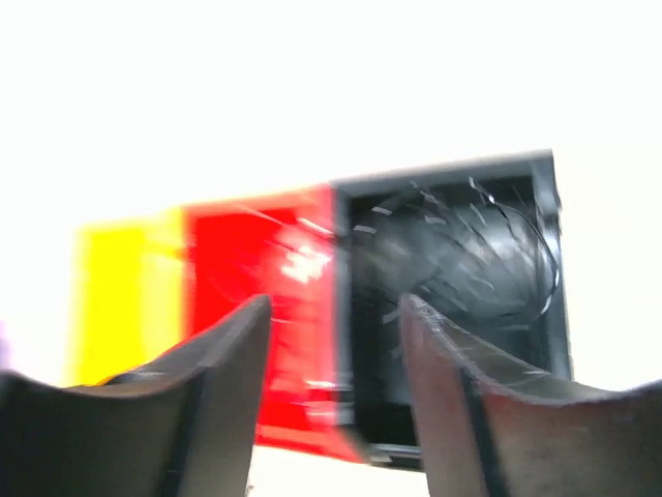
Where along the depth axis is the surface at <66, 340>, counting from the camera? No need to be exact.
Roughly 437 mm
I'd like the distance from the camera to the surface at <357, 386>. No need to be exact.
Roughly 232 mm
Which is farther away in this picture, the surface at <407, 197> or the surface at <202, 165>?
The surface at <202, 165>
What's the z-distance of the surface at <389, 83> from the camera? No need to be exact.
Roughly 303 mm
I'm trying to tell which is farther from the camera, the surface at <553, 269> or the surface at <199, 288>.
The surface at <199, 288>
